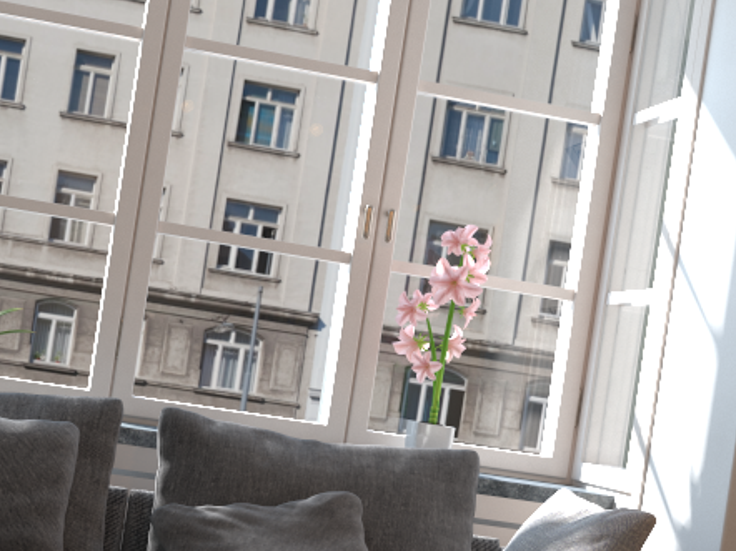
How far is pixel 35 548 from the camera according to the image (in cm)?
316

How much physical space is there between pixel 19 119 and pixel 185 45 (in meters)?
56.0

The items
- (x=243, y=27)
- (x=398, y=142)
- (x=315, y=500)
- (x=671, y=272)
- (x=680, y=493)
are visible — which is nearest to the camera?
(x=315, y=500)

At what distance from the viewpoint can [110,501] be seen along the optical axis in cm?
353

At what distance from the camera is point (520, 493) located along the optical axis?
403 centimetres

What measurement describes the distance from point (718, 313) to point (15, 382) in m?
1.87

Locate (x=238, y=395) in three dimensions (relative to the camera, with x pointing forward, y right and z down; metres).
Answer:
(56.96, -5.02, 4.67)

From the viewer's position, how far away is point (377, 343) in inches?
168

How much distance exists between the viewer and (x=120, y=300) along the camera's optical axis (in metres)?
4.10

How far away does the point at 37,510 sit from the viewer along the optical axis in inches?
126

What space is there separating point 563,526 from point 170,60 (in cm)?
180

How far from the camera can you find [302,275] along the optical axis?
5741 centimetres

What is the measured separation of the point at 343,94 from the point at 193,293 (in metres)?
9.74

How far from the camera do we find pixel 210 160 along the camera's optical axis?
58088 mm

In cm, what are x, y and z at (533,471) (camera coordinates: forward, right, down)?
(437, 49, 58)

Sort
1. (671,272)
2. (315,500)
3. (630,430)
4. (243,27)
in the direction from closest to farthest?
1. (315,500)
2. (671,272)
3. (630,430)
4. (243,27)

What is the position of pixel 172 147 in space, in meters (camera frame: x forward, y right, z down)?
(58.18, -7.74, -5.06)

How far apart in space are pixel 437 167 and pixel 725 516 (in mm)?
51757

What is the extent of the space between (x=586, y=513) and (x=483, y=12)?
53.2m

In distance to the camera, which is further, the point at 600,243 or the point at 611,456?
the point at 611,456

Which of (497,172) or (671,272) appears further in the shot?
(497,172)

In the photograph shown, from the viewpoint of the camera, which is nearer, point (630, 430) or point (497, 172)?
point (630, 430)

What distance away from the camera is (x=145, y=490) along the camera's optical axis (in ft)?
12.4
